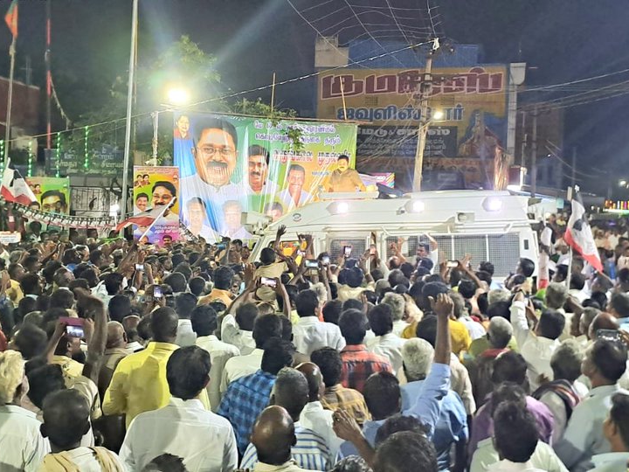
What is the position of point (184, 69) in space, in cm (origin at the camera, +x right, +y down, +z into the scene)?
(-503, -645, 3534)

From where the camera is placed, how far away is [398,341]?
6.75 m

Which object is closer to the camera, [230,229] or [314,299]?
[314,299]

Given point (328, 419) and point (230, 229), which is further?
point (230, 229)

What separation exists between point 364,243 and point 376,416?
9.76 meters

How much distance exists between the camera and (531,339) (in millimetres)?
6774

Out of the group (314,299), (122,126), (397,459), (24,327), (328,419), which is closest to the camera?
(397,459)

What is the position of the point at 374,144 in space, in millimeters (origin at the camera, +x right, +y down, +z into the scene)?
(3503, -5342, 53296)

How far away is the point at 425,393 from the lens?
4.68 m

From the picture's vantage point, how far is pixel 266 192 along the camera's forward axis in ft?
87.6

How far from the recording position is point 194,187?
2522cm

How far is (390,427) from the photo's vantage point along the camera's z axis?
406 centimetres

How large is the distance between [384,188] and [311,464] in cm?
2167

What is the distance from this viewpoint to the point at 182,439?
4.51 metres

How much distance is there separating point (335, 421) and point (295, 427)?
2.24 ft

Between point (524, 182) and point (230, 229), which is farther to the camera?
point (524, 182)

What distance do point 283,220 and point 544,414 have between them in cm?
1006

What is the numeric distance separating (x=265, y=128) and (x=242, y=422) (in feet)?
72.8

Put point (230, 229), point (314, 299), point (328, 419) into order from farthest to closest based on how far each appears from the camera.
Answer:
point (230, 229), point (314, 299), point (328, 419)

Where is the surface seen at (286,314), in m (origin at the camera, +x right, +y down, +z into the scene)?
(-0.25, 0.68, 7.89)

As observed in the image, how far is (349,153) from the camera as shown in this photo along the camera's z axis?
28.8 meters

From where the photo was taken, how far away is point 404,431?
3.65 metres

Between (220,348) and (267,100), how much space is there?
51679mm
